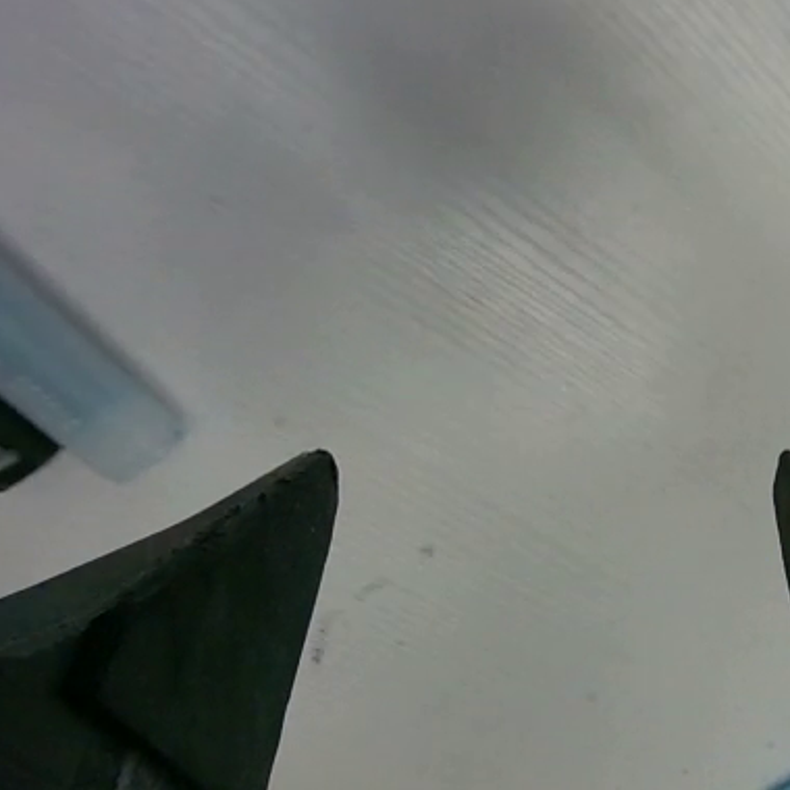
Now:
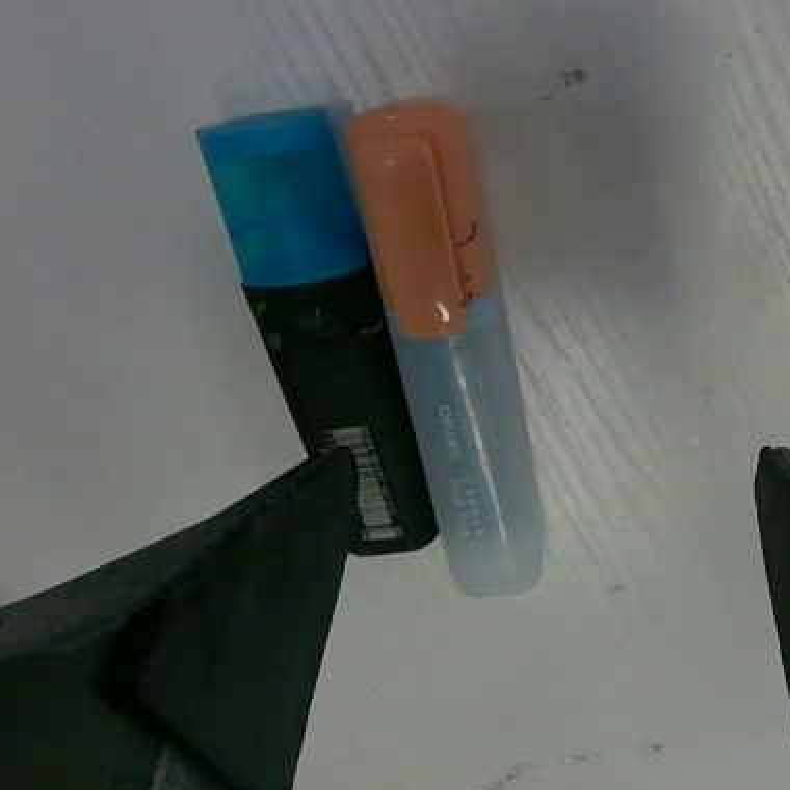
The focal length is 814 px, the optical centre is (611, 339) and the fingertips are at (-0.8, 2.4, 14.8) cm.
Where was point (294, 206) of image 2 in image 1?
out of view
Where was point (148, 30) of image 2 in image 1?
out of view
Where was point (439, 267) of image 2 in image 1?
out of view
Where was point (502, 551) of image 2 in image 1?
[121, 432]
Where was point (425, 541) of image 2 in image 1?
[49, 453]
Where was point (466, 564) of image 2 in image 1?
[96, 457]
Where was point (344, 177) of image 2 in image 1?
out of view
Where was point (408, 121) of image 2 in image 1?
out of view
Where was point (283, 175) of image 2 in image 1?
out of view
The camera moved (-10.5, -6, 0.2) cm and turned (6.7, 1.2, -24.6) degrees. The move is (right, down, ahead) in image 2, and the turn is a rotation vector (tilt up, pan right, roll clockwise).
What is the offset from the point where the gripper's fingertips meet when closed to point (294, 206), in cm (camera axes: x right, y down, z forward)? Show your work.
Match in image 1: out of view, so can't triangulate
Depth by eye ≈ 15.9 cm
Right of the camera = (x - centre x) · depth / focal length = (294 - 611) · 15.9 / 814 = -6.2 cm
Down from the camera = (y - centre y) · depth / focal length = (206 - 339) · 15.9 / 814 = -2.6 cm
From the fingertips = (right, down, depth) - fingertips = (-6.2, -2.6, 15.9) - (-0.8, 2.4, 14.8) = (-5.4, -5.0, 1.1) cm
Would the fingertips close on that exact spot? no
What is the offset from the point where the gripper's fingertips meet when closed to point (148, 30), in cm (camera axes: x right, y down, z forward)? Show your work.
Match in image 1: out of view, so can't triangulate
Depth by eye ≈ 16.1 cm
Right of the camera ≈ -9.3 cm
Down from the camera ≈ -6.2 cm
From the fingertips = (right, down, depth) - fingertips = (-9.3, -6.2, 16.1) - (-0.8, 2.4, 14.8) = (-8.5, -8.6, 1.3) cm
Would the fingertips close on that exact spot? no
